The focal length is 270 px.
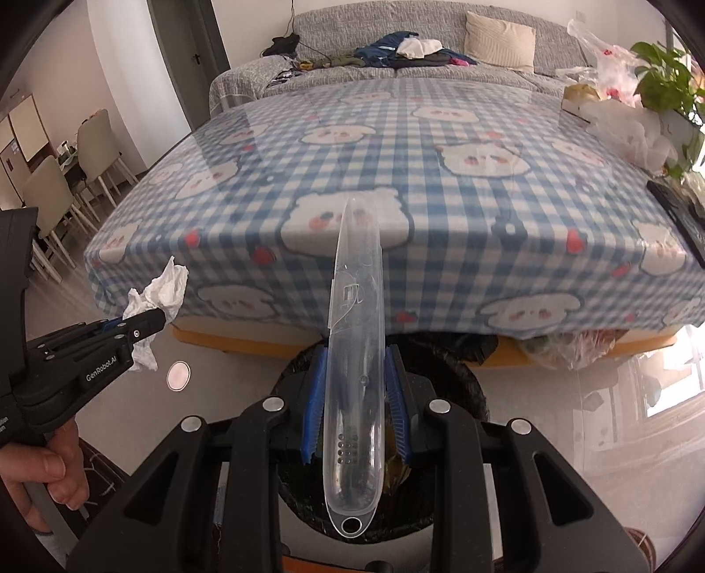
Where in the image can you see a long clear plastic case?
(357, 351)

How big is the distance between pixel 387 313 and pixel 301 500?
25.1cm

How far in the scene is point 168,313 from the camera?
176 millimetres

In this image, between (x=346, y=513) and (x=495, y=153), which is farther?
(x=495, y=153)

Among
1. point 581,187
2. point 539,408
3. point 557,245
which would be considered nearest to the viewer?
point 557,245

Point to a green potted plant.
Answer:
[664, 83]

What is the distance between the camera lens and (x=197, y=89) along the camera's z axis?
90.75 inches

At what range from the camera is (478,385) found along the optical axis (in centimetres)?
30.0

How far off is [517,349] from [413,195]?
35.0cm

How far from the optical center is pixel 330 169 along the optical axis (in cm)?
25.6

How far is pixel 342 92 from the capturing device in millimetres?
485

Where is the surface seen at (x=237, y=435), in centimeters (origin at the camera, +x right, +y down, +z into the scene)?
(-3.3, 4.0, 6.0)

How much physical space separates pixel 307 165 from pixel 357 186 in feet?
0.259

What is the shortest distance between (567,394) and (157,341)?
1.236 metres

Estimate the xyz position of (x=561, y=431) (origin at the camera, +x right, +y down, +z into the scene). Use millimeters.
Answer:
(463, 332, 428)

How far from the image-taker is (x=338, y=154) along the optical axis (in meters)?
0.276

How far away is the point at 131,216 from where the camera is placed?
305 millimetres

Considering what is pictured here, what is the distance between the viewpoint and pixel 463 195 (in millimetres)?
206

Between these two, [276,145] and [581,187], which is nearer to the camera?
[581,187]
